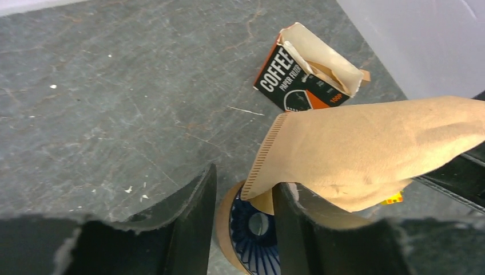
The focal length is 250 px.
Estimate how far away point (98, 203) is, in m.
0.35
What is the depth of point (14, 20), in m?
0.40
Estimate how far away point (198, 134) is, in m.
0.41
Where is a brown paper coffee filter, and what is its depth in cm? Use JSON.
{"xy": [350, 150], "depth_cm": 12.1}
